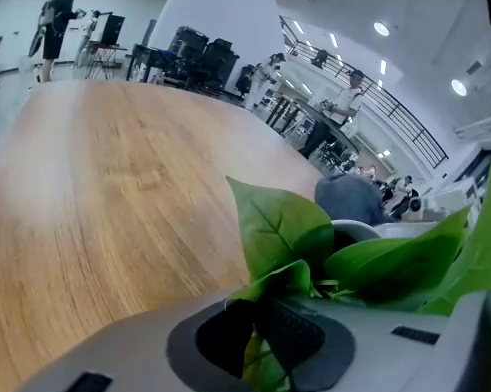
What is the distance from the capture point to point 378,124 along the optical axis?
163.29 inches

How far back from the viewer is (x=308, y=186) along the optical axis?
1.595 ft

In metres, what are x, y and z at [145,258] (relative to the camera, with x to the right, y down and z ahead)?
(-0.091, 0.054, 0.116)

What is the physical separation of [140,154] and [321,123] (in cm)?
152.8

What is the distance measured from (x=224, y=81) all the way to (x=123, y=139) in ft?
12.389

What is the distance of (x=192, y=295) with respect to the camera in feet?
0.371

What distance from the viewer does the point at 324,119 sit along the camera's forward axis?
1096mm

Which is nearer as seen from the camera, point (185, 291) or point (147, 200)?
point (185, 291)

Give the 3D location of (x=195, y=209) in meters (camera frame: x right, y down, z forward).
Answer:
(-0.063, 0.016, 0.186)

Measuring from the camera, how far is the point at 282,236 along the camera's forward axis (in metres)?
0.092

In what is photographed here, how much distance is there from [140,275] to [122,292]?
0.021 m

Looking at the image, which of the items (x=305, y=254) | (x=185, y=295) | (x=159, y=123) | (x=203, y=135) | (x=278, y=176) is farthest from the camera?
(x=278, y=176)

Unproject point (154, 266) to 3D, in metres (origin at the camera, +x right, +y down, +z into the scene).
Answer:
(-0.082, 0.061, 0.115)

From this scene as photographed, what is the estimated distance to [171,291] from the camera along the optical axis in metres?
0.107

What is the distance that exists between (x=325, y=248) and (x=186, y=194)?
0.174 meters

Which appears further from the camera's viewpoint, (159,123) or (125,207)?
(159,123)

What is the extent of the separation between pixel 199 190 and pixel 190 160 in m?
0.073

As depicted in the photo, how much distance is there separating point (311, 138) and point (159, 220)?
1.660 m

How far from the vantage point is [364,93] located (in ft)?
13.547

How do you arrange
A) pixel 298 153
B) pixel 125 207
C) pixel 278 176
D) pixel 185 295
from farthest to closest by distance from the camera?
pixel 298 153 → pixel 278 176 → pixel 125 207 → pixel 185 295

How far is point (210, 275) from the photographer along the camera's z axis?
0.444ft

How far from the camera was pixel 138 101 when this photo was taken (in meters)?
0.330
